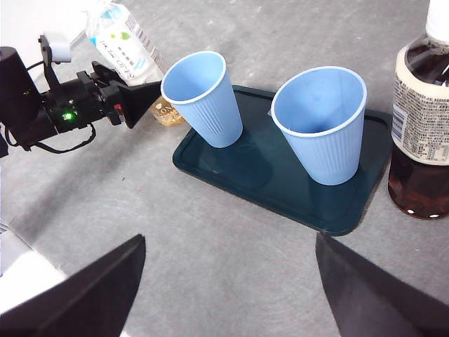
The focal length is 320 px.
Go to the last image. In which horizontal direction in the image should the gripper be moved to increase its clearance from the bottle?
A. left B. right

A

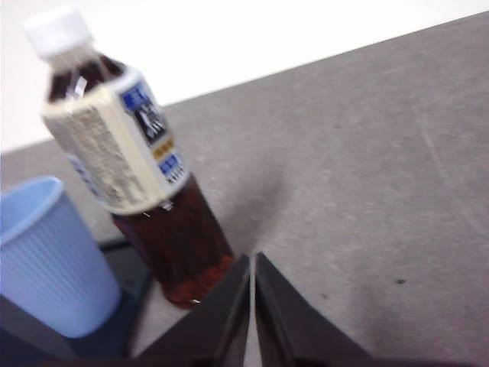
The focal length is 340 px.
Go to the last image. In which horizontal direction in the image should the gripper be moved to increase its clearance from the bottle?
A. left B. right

B

